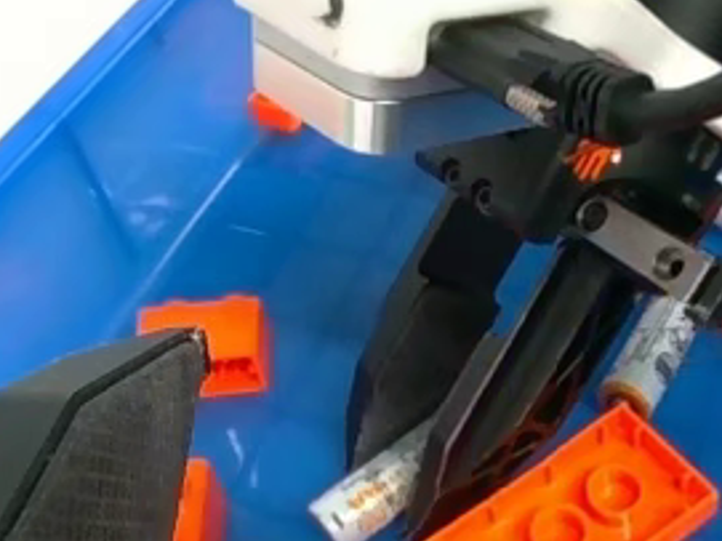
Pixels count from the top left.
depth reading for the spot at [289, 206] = 11.8in
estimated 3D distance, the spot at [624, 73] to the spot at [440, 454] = 4.0in
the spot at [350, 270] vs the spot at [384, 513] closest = the spot at [384, 513]
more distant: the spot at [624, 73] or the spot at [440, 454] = the spot at [440, 454]
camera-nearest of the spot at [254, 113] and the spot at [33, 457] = the spot at [33, 457]
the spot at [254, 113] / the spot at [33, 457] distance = 9.9in
